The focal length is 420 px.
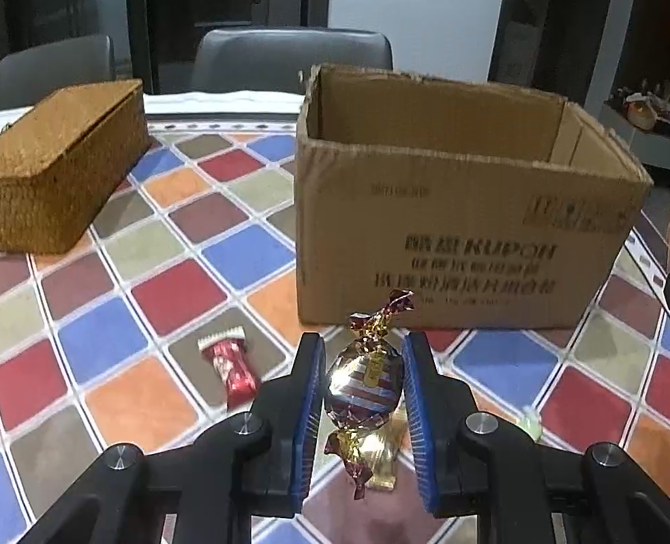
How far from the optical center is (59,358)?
27.3 centimetres

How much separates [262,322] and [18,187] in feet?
0.862

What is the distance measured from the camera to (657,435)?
23.3cm

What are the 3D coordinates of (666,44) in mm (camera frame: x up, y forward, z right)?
(1321, 1630, 1971)

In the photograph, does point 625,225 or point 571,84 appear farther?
point 571,84

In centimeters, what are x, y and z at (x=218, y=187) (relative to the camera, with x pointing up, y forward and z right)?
(9.4, 45.3, -13.2)

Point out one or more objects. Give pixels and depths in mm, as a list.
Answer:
- cardboard box [462, 198]: 226 mm

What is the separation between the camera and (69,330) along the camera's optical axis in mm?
294

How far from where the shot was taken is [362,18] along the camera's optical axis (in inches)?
47.72

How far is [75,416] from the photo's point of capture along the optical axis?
0.240 meters

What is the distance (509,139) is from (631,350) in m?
0.222

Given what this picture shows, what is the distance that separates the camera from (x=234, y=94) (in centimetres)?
68.0

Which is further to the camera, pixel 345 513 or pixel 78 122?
pixel 78 122

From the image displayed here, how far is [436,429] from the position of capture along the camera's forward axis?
0.080 m

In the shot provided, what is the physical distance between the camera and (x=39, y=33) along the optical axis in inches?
50.93

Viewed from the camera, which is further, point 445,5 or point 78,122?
point 445,5

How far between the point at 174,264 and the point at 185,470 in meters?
0.318

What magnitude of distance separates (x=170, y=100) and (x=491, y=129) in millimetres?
575
